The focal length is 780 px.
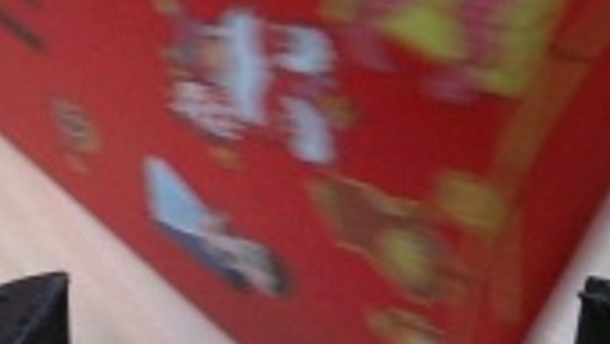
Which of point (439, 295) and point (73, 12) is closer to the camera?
point (439, 295)

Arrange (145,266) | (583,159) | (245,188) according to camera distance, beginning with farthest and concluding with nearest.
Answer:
1. (145,266)
2. (245,188)
3. (583,159)

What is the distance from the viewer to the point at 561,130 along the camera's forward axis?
64 mm

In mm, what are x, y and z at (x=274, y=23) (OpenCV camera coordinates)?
(-3, -14, 77)

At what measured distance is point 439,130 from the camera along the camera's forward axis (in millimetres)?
68

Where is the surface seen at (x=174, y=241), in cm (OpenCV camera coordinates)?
(-2.0, 1.1, 11.8)

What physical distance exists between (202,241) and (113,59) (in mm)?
28

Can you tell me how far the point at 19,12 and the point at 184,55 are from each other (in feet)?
0.131

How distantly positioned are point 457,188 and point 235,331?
70 millimetres

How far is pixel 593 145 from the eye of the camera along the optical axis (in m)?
0.067

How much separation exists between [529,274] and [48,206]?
0.336ft

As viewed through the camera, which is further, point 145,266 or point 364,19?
point 145,266

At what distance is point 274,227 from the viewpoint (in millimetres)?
93

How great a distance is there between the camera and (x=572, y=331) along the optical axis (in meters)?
0.135

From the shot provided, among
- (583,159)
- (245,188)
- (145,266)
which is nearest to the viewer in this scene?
(583,159)

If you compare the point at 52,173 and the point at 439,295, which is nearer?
the point at 439,295

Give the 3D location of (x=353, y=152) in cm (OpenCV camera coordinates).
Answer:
(0.5, -0.2, 7.8)

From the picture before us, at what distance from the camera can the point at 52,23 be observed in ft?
0.352

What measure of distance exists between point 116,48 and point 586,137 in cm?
5.8

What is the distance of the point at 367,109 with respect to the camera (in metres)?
0.074

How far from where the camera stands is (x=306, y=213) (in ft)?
0.287

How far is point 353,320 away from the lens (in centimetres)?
9.1
